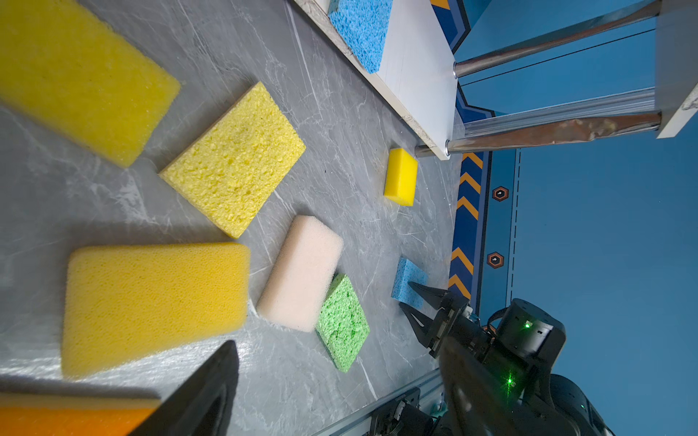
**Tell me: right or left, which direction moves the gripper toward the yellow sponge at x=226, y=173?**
Left.

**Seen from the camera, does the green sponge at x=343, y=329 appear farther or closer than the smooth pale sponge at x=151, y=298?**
Farther.

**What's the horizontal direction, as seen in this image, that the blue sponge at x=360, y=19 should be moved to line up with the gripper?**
Left.

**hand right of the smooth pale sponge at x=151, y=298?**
Yes.

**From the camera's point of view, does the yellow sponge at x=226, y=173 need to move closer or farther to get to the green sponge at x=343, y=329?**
Farther.

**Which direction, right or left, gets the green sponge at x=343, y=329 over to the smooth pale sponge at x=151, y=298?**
Left.

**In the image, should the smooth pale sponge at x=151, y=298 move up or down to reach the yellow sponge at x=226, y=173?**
Up.

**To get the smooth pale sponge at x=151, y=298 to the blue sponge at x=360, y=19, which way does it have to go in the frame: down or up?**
Up.

